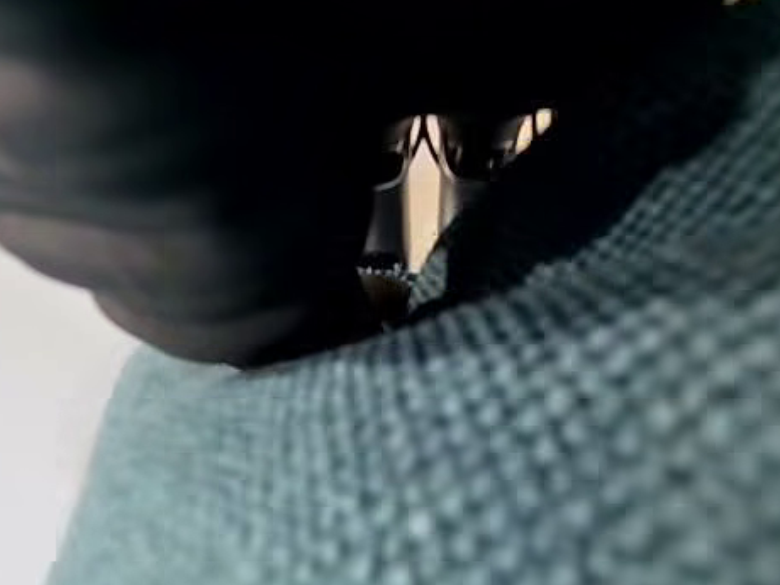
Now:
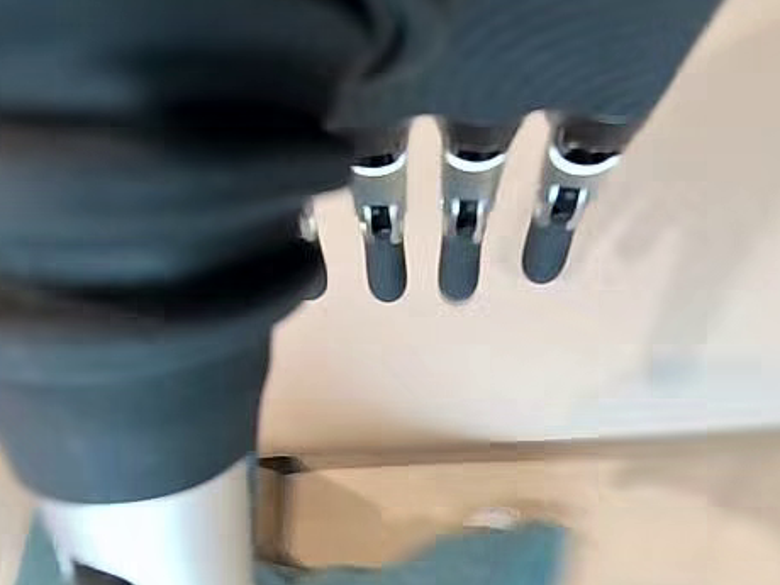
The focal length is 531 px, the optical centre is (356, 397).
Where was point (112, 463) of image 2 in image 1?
moved
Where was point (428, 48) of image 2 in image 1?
moved
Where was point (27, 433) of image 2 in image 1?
moved
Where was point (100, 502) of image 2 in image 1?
moved
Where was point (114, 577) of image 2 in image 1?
moved
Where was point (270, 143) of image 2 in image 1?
on the gripper
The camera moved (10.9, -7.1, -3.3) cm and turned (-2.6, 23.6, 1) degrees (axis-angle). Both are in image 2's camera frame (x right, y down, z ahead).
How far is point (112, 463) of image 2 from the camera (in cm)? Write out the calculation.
In image 1: it moved, so can't triangulate
Depth ≈ 5.9 cm
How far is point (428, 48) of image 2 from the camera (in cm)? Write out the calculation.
In image 1: it moved, so can't triangulate
Depth ≈ 6.1 cm
